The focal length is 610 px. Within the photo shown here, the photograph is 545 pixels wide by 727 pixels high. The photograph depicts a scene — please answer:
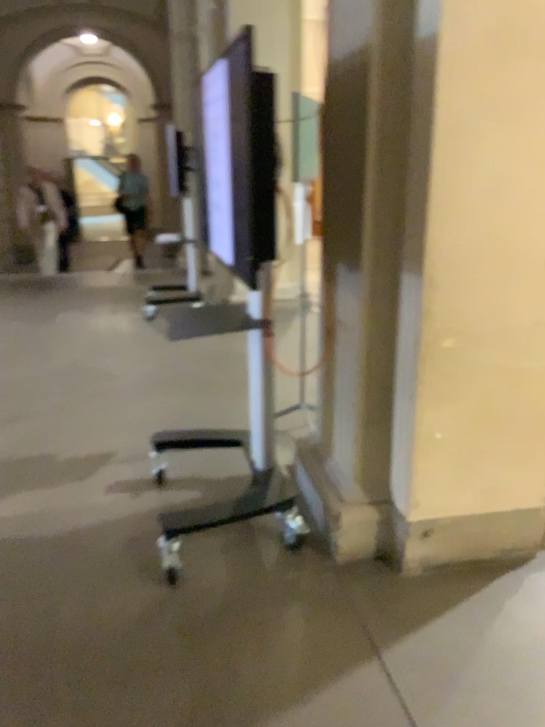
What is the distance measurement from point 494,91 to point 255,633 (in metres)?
1.89

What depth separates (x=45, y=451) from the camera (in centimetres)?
334

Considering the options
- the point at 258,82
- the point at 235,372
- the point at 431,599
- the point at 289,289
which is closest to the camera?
the point at 258,82

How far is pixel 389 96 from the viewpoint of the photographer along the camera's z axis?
2033mm

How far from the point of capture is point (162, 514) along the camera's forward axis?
2.58 metres

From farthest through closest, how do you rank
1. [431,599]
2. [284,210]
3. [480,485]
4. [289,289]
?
1. [289,289]
2. [480,485]
3. [431,599]
4. [284,210]

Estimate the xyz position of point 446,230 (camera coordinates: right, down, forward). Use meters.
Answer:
(0.57, -0.41, 1.99)

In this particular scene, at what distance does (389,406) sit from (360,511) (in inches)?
17.1

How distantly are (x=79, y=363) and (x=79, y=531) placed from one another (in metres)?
2.39

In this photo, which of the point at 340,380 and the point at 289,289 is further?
the point at 289,289

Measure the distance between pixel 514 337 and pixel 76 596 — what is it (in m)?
1.81

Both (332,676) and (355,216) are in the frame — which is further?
(355,216)

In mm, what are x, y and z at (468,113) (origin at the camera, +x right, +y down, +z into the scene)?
(610, -748, 1900)

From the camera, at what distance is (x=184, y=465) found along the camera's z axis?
3201mm

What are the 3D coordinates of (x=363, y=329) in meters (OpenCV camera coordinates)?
(0.34, -0.10, 2.25)

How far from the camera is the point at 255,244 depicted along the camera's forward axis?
186 centimetres

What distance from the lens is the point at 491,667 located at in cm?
188

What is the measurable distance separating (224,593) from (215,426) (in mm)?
1548

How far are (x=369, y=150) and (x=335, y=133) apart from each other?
0.21m

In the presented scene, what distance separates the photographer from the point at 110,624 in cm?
206

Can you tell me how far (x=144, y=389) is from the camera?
4266 mm

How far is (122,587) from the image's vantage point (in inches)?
88.3

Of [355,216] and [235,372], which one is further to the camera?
[235,372]
